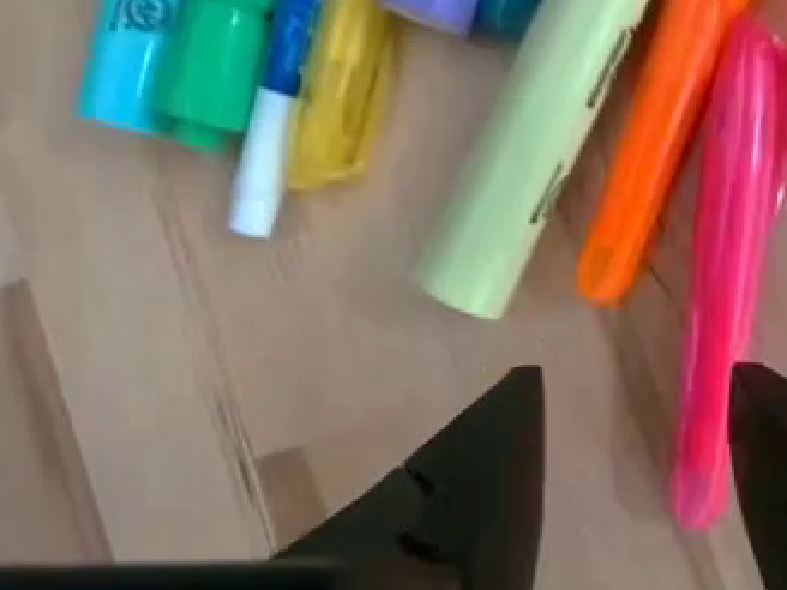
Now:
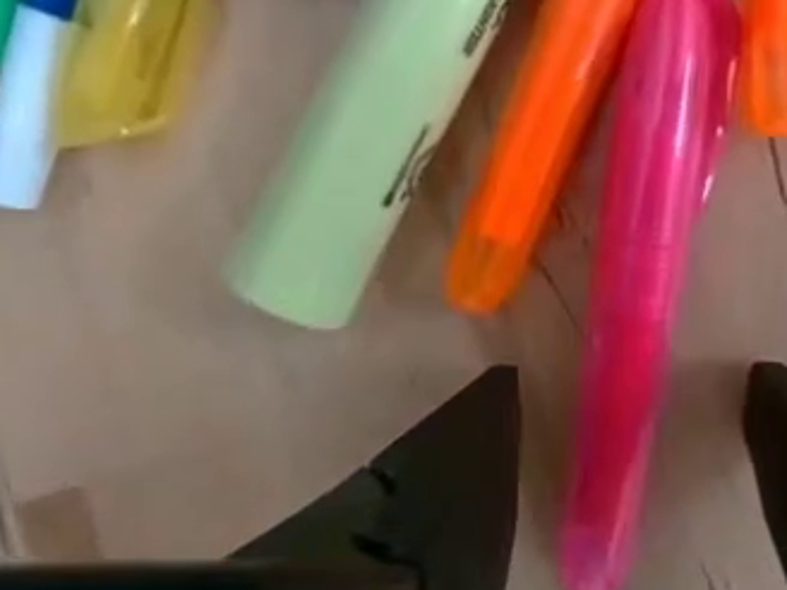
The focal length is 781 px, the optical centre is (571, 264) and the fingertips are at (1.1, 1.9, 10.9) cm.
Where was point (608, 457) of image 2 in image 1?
[703, 417]
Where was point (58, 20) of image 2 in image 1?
[288, 97]
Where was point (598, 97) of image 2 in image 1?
[689, 136]
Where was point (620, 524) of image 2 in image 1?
[716, 467]
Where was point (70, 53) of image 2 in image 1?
[296, 121]
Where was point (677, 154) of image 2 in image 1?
[753, 177]
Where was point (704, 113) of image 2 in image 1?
[773, 145]
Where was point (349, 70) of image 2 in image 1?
[503, 124]
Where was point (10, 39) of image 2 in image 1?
[253, 113]
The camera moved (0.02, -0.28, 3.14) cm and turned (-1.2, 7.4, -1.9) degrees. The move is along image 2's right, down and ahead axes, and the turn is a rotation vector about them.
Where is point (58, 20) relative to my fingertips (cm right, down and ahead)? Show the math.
In image 1: (288, 97)
Lens distortion: small
Without the rotation = (288, 97) rotated by (1.2, -7.4, 1.9) degrees = (172, 58)
Parallax in x = 172 - 58 = 114 px
Pixels from centre = 172 - 571 = -399 px
Depth = (focal length · move right - pixels from centre · move ahead) / parallax = (781 · 0.02 - (-399) · 3.14) / 114 = (15.62 - (-1252.86)) / 114 = 1268.48 / 114 = 11.1 cm
Right of the camera = (x - centre x) · depth / focal length = (58 - 571) · 11.1 / 781 = -7.3 cm
Down from the camera = (y - centre y) · depth / focal length = (20 - 264) · 11.1 / 781 = -3.5 cm
Offset = (right, down, depth) - fingertips = (-7.3, -3.5, 11.1) - (1.1, 1.9, 10.9) = (-8.4, -5.4, 0.2) cm
If I closed now, would that point be between the fingertips? no
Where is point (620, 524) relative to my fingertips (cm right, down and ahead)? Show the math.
In image 1: (716, 467)
Lens distortion: small
Without the rotation = (716, 467) rotated by (1.2, -7.4, 1.9) degrees = (607, 450)
Parallax in y = 450 - 524 = -74 px
Pixels from centre = 450 - 264 = 186 px
Depth = (focal length · move down - pixels from centre · move ahead) / parallax = (781 · (-0.28) - 186 · 3.14) / (-74) = (-218.68 - 584.04) / (-74) = -802.72 / (-74) = 10.8 cm
Right of the camera = (x - centre x) · depth / focal length = (620 - 571) · 10.8 / 781 = 0.7 cm
Down from the camera = (y - centre y) · depth / focal length = (524 - 264) · 10.8 / 781 = 3.6 cm
Offset = (right, down, depth) - fingertips = (0.7, 3.6, 10.8) - (1.1, 1.9, 10.9) = (-0.4, 1.7, -0.1) cm
If I closed now, would that point be between the fingertips? maybe
